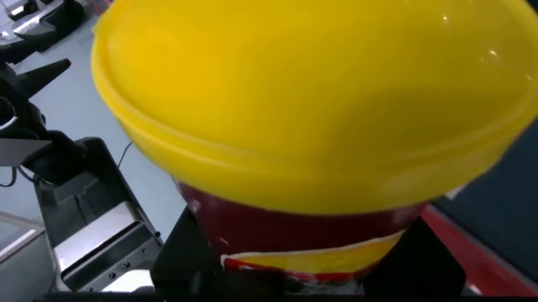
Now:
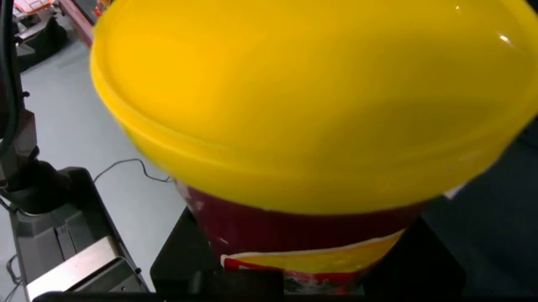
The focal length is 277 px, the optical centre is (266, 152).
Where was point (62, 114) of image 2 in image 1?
[88, 88]
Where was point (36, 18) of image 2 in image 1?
out of view
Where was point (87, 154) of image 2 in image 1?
[117, 125]
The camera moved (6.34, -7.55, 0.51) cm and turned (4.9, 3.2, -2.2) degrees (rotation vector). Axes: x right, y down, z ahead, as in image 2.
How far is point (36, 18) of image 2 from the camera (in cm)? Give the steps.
Match in image 1: out of view, so can't triangulate
Estimated depth: about 241.8 cm
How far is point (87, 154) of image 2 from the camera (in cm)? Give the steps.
Match in image 1: (117, 125)
Lens distortion: small
Without the rotation = (117, 125) rotated by (-4.9, -3.2, 2.2) degrees = (98, 142)
Disparity in y = 142 - 154 = -12 px
Pixels from centre = 142 - 152 = -10 px
Depth = (focal length * move down - pixels from centre * move ahead) / disparity = (277 * (-7.55) - (-10) * 0.51) / (-12) = (-2091.35 - (-5.1)) / (-12) = -2086.25 / (-12) = 173.9 cm
